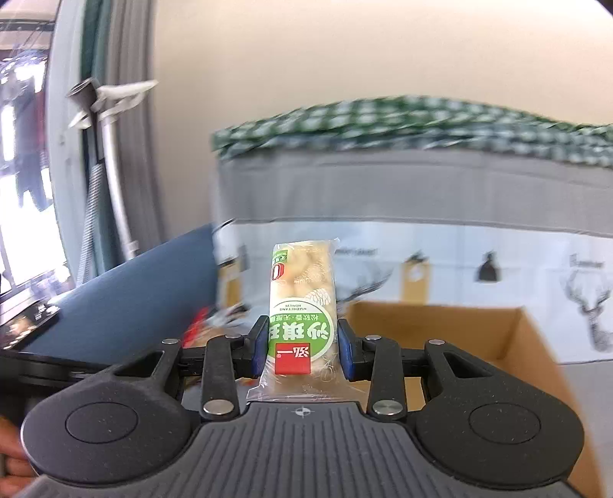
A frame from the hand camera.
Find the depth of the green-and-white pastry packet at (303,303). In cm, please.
14.0 centimetres.

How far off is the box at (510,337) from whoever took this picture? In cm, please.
35.2 centimetres.

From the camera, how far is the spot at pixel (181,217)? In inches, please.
40.3 inches.

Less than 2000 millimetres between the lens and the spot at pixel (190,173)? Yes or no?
Yes.

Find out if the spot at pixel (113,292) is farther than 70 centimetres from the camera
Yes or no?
No.

